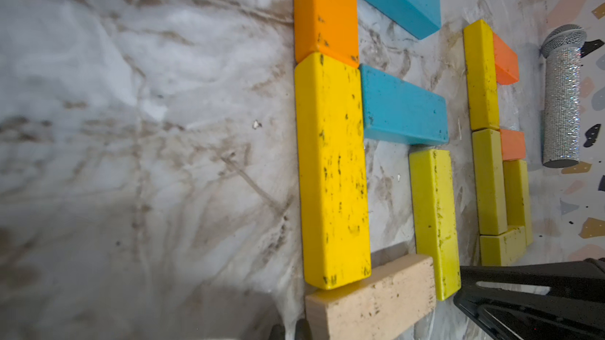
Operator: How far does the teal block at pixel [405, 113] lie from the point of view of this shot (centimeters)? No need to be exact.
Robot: 14 cm
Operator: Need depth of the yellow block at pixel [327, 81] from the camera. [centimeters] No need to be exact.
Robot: 10 cm
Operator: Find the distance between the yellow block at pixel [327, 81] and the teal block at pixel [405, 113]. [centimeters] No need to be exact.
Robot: 6 cm
